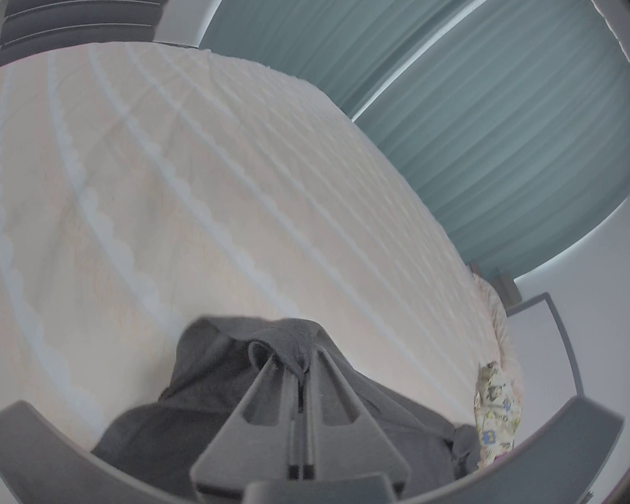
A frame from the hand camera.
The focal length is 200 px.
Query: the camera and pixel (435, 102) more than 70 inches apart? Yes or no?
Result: no
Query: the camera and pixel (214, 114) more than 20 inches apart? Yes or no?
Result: no
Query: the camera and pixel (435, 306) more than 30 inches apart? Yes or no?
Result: no
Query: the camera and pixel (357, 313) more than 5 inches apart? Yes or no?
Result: yes
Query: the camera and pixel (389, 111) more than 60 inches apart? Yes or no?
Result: no
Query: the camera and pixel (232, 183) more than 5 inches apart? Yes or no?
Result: yes
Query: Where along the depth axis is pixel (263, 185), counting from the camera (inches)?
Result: 9.0 inches
